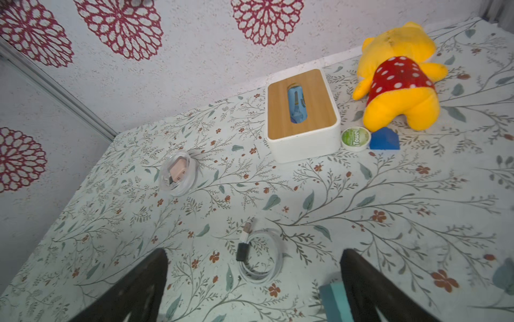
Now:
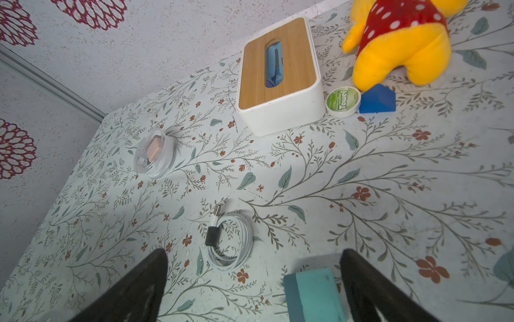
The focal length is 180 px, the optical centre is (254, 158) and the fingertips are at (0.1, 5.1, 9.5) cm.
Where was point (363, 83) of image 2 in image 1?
[372, 125]
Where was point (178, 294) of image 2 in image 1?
[208, 310]
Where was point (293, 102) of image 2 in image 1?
[317, 137]
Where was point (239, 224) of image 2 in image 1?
[269, 241]
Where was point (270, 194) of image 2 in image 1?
[295, 215]
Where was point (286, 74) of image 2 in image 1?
[309, 113]
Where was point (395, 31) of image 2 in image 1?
[398, 90]
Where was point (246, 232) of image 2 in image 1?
[277, 248]
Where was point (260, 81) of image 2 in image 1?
[285, 117]
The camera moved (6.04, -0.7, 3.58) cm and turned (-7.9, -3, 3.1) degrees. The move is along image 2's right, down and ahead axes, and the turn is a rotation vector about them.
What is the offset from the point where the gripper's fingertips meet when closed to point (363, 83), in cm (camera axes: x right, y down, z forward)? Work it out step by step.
Same point in image 1: (372, 125)
Lens distortion: small
With the camera's turn undone = (372, 125) rotated by (7.9, 3, -3.1) degrees = (388, 89)
Parallax in x = 388 - 363 = 25 px
Pixels from centre = 388 - 254 = 134 px
Depth = (focal length · move right - pixels from centre · move ahead) / parallax = (180 · 6.04 - 134 · 3.58) / 25 = (1087.2 - 479.72) / 25 = 607.48 / 25 = 24.3 cm
Right of the camera ≈ 14.7 cm
Down from the camera ≈ -9.4 cm
Offset = (right, down, depth) - fingertips = (14.7, -9.4, 24.3) - (0.1, 5.1, 9.5) = (14.6, -14.5, 14.8) cm
Would closing now pinch that exact spot? no
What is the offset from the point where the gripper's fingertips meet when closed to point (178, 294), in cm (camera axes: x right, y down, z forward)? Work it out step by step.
Same point in image 1: (208, 310)
Lens distortion: small
With the camera's turn undone = (208, 310) rotated by (7.9, 3, -3.1) degrees = (229, 272)
Parallax in x = 229 - 178 = 51 px
Pixels from centre = 229 - 254 = -25 px
Depth = (focal length · move right - pixels from centre · move ahead) / parallax = (180 · 6.04 - (-25) · 3.58) / 51 = (1087.2 - (-89.5)) / 51 = 1176.7 / 51 = 23.1 cm
Right of the camera ≈ -9.8 cm
Down from the camera ≈ 16.4 cm
Offset = (right, down, depth) - fingertips = (-9.8, 16.4, 23.1) - (0.1, 5.1, 9.5) = (-9.9, 11.3, 13.6) cm
Would closing now pinch that exact spot? no
